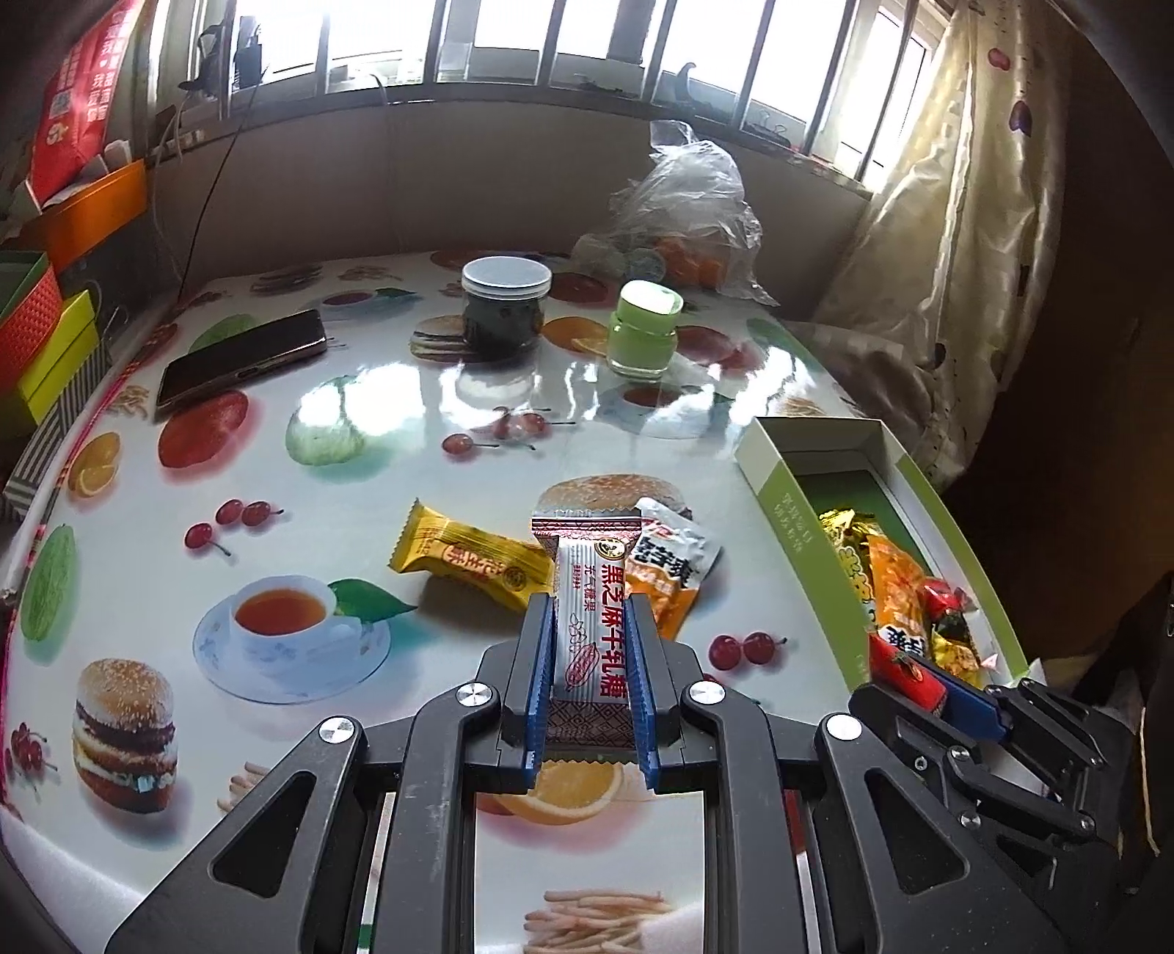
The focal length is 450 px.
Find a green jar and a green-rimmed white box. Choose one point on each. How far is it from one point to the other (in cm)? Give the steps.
Green jar: pixel (642, 339), depth ≈ 32.2 cm
Green-rimmed white box: pixel (805, 468), depth ≈ 30.4 cm
Difference across the image ≈ 15.4 cm
Depth difference = 32.2 − 30.4 = 1.8 cm
Total distance = √(difference across the image² + depth difference²) = √(15.4² + 1.8²) = 15.5 cm
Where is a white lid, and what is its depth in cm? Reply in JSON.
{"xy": [499, 276], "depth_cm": 30.7}
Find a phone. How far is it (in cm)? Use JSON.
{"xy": [271, 346], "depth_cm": 29.0}
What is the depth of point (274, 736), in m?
0.140
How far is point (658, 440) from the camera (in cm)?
30.1
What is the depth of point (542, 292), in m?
0.317
